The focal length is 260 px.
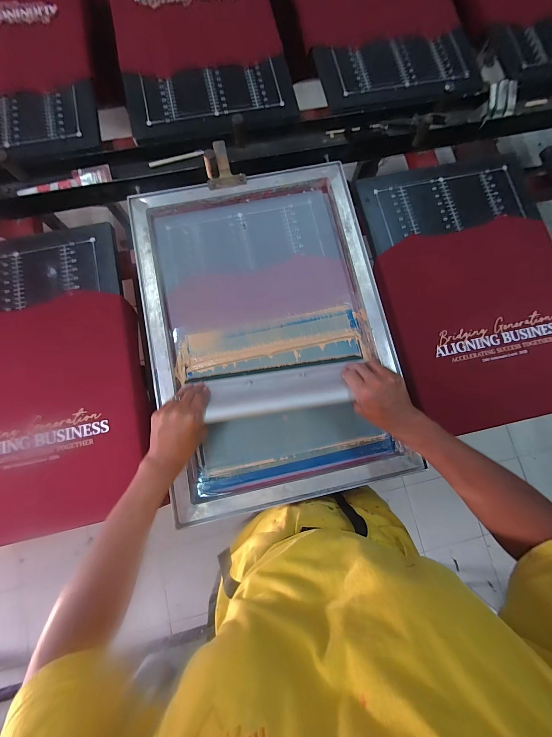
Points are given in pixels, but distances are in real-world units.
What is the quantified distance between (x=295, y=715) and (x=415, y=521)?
131.1 cm

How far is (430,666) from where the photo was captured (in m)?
0.178

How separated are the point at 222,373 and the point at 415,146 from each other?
26.35 inches

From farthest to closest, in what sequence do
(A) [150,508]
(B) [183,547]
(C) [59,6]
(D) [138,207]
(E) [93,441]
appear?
(B) [183,547], (C) [59,6], (D) [138,207], (E) [93,441], (A) [150,508]

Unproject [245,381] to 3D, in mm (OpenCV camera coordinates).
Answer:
(-56, 23, 482)

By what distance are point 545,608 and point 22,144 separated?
1.146 metres

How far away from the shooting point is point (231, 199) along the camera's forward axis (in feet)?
1.877

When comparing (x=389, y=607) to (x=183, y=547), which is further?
(x=183, y=547)

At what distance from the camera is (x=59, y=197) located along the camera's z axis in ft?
1.833

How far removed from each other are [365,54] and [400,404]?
0.854 meters

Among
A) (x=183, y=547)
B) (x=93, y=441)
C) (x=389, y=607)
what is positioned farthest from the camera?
(x=183, y=547)

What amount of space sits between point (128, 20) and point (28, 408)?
94.6 cm

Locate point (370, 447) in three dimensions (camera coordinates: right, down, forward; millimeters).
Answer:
(182, 151, 507)

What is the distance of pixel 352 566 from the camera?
0.933 feet

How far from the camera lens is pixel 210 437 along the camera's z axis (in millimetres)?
509

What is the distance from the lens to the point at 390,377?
40.6cm

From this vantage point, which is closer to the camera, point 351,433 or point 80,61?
point 351,433

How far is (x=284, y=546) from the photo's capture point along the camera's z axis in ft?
1.143

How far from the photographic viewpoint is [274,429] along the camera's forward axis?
509 mm

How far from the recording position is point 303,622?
0.768ft

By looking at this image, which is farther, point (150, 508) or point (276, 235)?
point (276, 235)

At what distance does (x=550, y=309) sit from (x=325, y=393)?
51.3 centimetres

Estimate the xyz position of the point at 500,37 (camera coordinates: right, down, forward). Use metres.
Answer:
(0.564, -0.829, 0.661)
